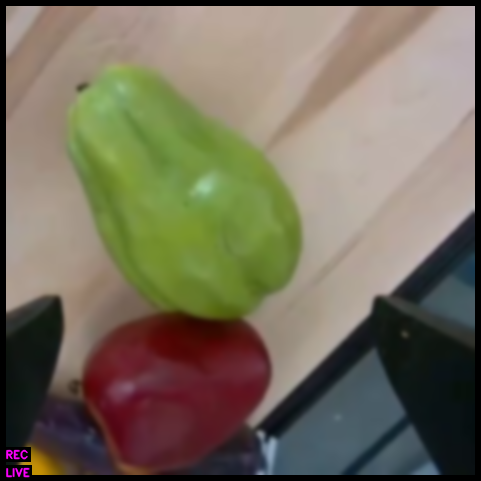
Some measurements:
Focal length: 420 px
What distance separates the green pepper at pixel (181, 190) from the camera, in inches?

5.5 inches.

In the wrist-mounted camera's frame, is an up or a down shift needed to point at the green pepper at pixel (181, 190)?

Up.

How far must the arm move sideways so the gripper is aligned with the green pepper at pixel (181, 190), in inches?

0.4 inches left.

